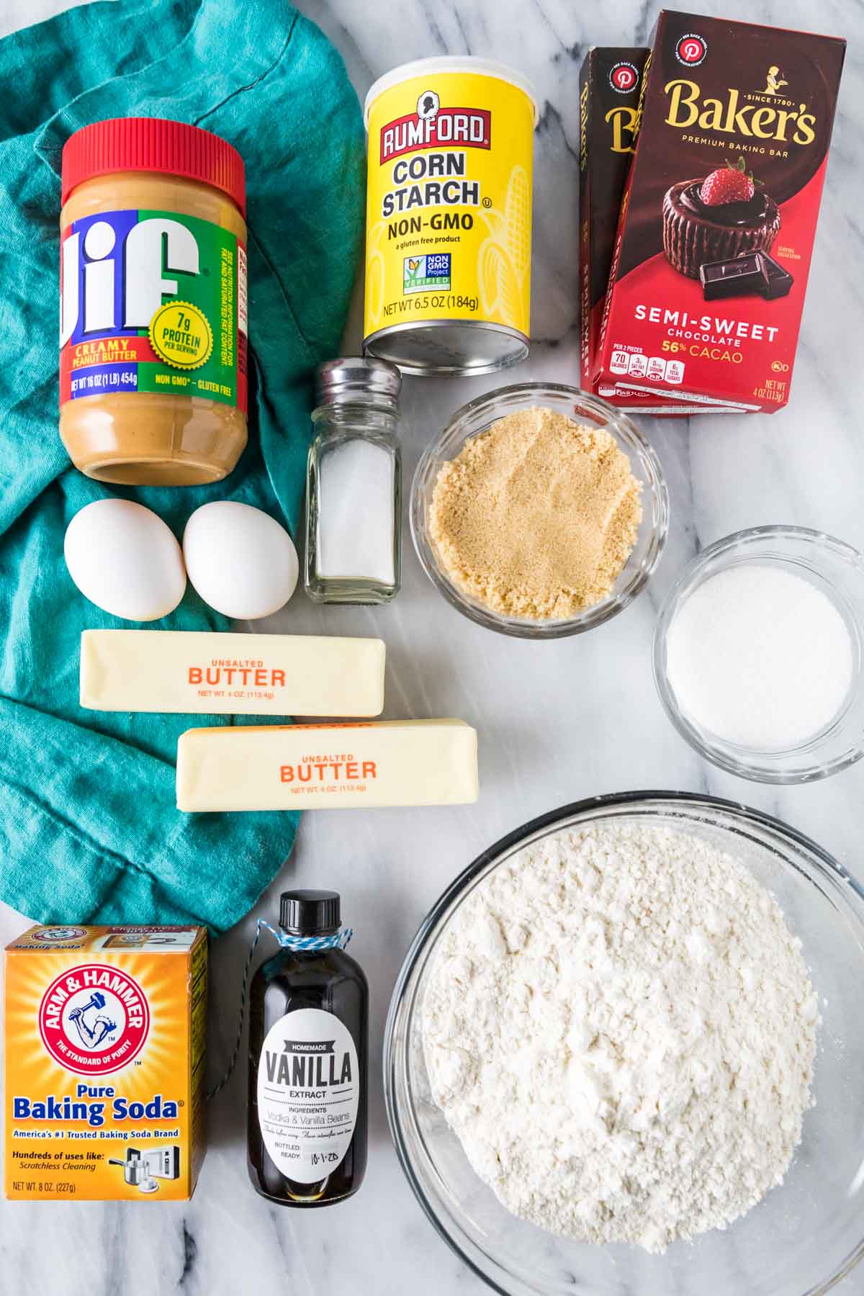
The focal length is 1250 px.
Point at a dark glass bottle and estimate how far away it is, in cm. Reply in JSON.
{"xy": [307, 1064], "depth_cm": 49.0}
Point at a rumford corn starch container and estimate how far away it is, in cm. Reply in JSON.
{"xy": [450, 215], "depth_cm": 48.1}
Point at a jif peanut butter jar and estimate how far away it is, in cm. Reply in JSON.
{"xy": [153, 302], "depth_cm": 45.9}
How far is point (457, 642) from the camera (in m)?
0.546
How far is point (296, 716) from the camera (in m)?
0.509
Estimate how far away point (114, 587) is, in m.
0.491
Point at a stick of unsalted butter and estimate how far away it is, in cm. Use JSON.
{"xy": [228, 672], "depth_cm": 49.8}
